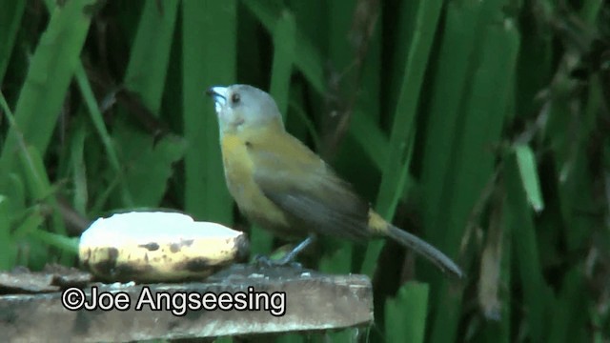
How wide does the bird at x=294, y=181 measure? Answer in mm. 49 millimetres.
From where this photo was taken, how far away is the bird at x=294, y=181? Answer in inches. 40.1 inches.
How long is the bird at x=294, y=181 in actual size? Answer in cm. 17.1 centimetres.
